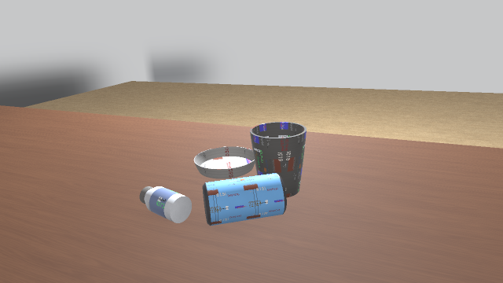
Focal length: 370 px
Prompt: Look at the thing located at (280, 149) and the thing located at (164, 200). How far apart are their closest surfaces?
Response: 129 mm

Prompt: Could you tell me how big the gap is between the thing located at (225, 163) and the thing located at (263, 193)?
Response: 117 mm

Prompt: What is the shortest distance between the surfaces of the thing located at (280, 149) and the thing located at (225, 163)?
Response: 51 mm

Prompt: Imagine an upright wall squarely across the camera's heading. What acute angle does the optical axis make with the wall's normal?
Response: 19 degrees

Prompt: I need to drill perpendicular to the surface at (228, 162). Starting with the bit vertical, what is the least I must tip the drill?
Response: 0 degrees

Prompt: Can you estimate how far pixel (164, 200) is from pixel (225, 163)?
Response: 248 mm

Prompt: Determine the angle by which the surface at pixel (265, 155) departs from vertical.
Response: 6 degrees

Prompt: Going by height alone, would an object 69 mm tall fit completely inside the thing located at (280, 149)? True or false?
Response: true

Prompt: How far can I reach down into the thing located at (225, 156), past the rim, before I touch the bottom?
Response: 21 mm

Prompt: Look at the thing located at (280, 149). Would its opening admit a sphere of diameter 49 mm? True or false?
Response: true

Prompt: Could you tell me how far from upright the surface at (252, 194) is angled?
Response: 35 degrees

